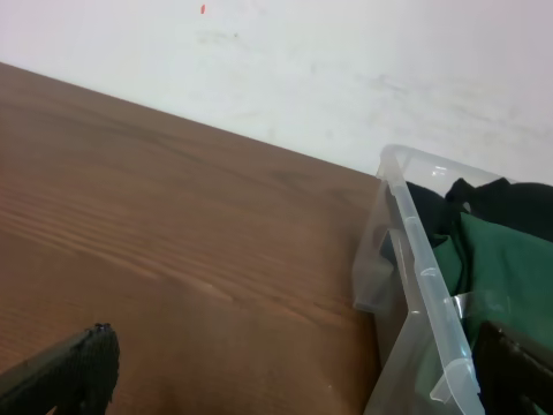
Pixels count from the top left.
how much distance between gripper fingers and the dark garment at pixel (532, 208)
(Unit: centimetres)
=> about 29.7 centimetres
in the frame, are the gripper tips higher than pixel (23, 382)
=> yes
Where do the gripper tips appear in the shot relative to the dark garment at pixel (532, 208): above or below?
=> below
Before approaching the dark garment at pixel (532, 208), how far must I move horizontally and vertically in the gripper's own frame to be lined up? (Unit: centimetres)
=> right by 20.3 centimetres, then down by 6.3 centimetres
